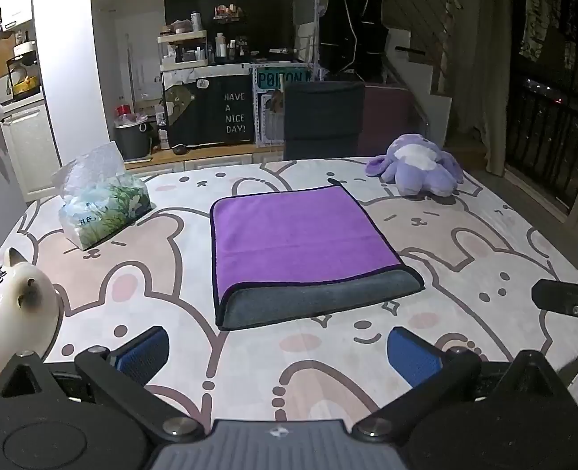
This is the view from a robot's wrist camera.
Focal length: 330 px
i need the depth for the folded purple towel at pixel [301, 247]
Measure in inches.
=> approximately 21.5 inches
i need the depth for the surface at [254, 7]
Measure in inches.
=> approximately 81.6 inches
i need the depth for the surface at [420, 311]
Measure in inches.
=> approximately 17.2 inches
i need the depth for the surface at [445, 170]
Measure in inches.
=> approximately 28.2 inches
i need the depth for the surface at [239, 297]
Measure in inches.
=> approximately 16.5 inches
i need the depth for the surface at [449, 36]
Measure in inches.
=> approximately 79.9 inches
